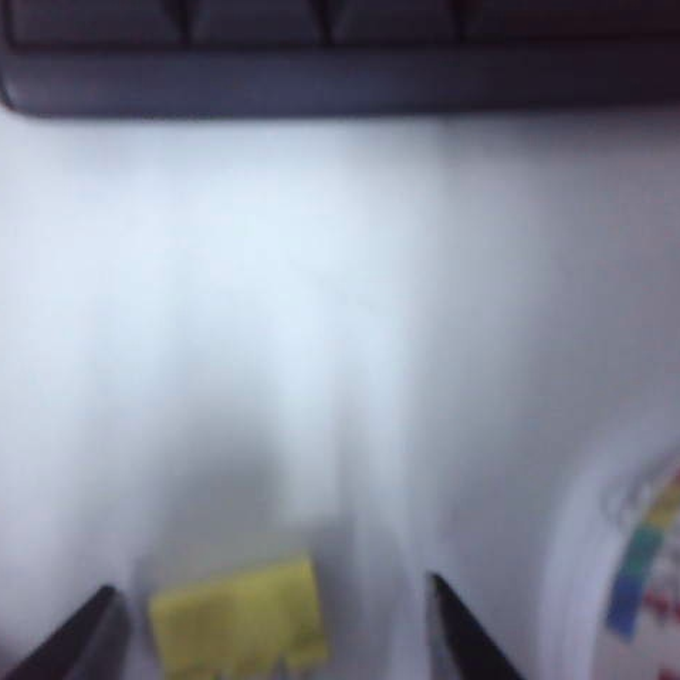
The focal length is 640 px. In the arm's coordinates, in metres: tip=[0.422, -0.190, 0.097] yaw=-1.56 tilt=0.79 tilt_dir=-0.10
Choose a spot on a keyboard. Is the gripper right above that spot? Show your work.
Keyboard: at (57, 56)
Where the gripper would land: (272, 595)
Gap right in the image ~ -0.039 m
Gap up in the image ~ 0.084 m
Image right, in the arm's axes = (cos(yaw), sin(yaw)) = (cos(-1.56), sin(-1.56)) = (0.011, -1.000)
Image up, in the arm's axes = (-sin(yaw), cos(yaw)) = (1.000, 0.011)
Move = gap right * image right + gap up * image up = -0.039 * (0.011, -1.000) + 0.084 * (1.000, 0.011) = (0.084, 0.040) m
Target = tip + move = (0.422, -0.190) + (0.084, 0.040) = (0.506, -0.150) m
Distance to move = sqrt(0.084**2 + 0.040**2) = 0.093 m
Lined up (within 0.02 m)? 0.093 >= 0.02, so no
